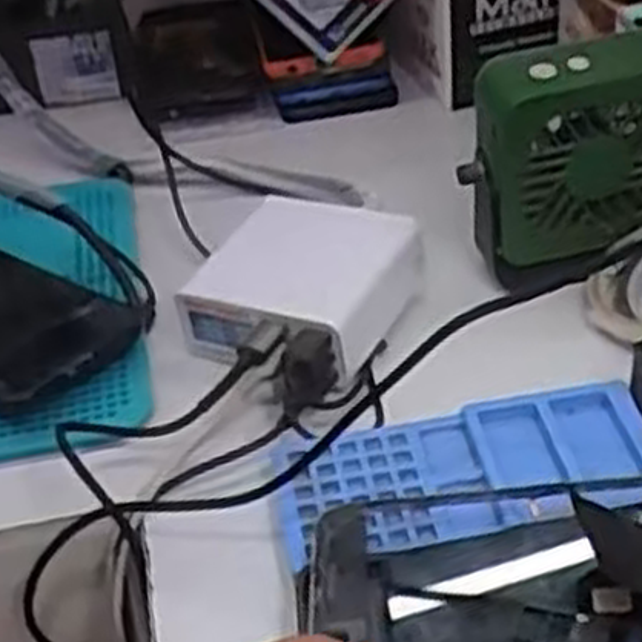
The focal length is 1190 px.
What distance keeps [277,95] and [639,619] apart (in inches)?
18.07

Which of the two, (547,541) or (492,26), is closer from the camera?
(547,541)

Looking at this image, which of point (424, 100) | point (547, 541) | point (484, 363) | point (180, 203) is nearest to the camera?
point (547, 541)

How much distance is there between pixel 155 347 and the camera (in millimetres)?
581

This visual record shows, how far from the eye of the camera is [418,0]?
0.765m

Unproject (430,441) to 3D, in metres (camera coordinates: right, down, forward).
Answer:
(0.045, 0.050, 0.496)

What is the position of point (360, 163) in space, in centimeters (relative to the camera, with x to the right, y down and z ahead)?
(2.4, -9.9, 74.5)

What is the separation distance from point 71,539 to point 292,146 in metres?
0.352

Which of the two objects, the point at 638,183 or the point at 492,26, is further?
the point at 492,26

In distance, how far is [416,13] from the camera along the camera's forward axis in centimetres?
77.3

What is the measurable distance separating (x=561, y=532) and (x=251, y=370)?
15.5 cm

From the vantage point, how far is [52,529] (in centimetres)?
48.9

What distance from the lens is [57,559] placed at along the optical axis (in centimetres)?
49.1

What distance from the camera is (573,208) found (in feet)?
1.872

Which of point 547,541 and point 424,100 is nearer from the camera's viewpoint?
point 547,541

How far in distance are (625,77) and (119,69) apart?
382mm

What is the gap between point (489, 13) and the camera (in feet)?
2.391

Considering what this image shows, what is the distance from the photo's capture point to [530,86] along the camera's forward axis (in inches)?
21.29

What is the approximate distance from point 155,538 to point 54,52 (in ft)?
1.390

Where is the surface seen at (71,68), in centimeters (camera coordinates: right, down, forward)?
(-16.9, -17.1, 80.0)

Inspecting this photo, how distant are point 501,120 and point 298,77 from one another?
243 mm

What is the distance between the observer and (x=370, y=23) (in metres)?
0.736

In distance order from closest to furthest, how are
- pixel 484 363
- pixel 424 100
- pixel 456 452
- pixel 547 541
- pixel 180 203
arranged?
pixel 547 541 → pixel 456 452 → pixel 484 363 → pixel 180 203 → pixel 424 100
